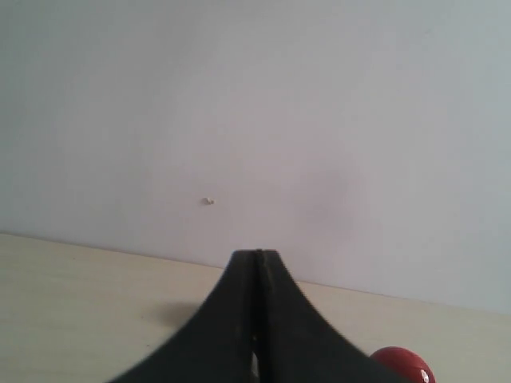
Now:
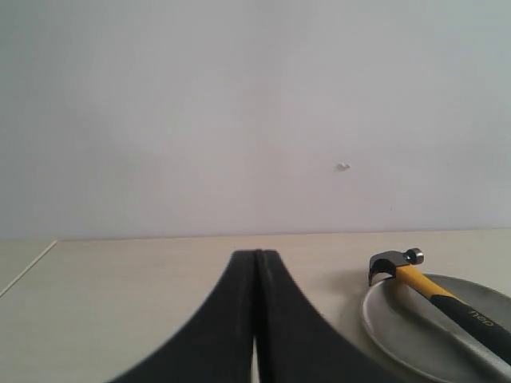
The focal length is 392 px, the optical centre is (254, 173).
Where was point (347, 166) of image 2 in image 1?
[212, 201]
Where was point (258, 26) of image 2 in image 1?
[161, 48]
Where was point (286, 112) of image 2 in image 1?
[167, 137]
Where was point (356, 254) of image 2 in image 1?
[197, 288]
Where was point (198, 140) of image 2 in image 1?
[64, 138]
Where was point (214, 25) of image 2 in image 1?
[116, 30]
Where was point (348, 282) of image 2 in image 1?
[182, 316]
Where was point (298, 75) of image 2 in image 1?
[187, 105]
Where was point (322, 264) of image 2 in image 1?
[161, 293]
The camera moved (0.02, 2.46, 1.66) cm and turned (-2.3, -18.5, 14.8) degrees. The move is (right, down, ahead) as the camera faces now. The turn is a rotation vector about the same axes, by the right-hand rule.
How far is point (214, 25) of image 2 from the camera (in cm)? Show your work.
In image 1: (116, 30)
Lens distortion: small
Without the rotation = (116, 30) rotated by (2.3, 18.5, -14.8) degrees = (214, 45)
Disparity in y = 45 - 25 = 20 px
Pixels from centre = 45 - 173 = -128 px
Depth = (focal length * move down - pixels from centre * move ahead) / disparity = (392 * 2.46 - (-128) * 1.66) / 20 = (964.32 - (-212.48)) / 20 = 1176.8 / 20 = 58.8 cm
